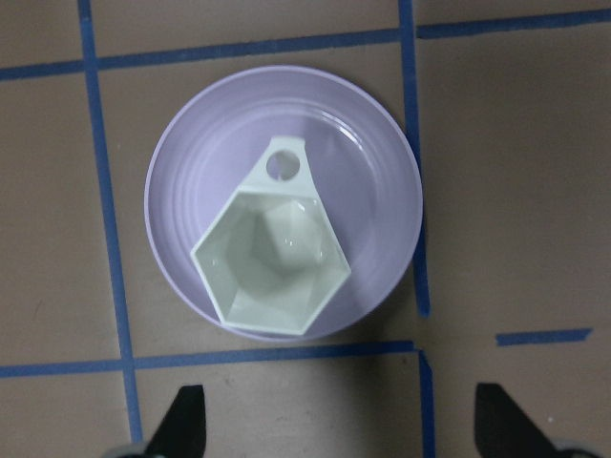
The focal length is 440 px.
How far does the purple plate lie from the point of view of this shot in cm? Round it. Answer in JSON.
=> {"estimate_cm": 34}
